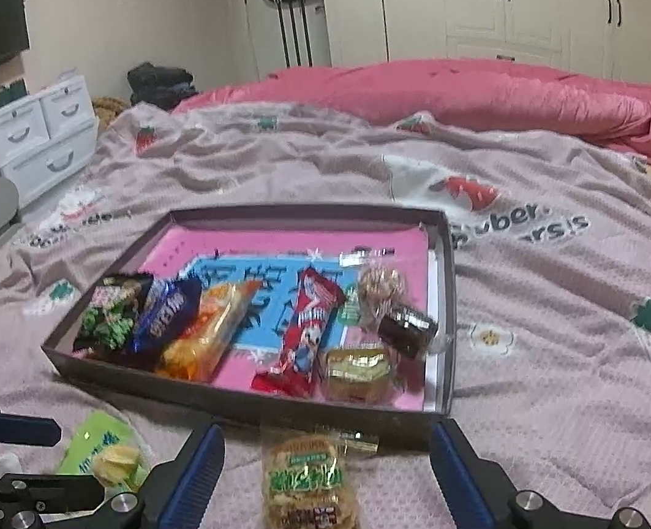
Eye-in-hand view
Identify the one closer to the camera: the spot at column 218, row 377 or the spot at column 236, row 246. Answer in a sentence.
Depth-wise, of the spot at column 218, row 377 and the spot at column 236, row 246, the nearer is the spot at column 218, row 377.
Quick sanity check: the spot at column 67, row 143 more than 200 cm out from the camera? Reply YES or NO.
NO
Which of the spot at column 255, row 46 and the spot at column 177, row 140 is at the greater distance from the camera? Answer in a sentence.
Depth comparison of the spot at column 255, row 46 and the spot at column 177, row 140: the farther is the spot at column 255, row 46.
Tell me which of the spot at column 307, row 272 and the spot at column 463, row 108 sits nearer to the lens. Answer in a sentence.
For the spot at column 307, row 272 versus the spot at column 463, row 108, closer to the camera is the spot at column 307, row 272.
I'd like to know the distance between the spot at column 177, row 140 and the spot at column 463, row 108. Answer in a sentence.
The direct distance between the spot at column 177, row 140 and the spot at column 463, row 108 works out to 53.7 cm.
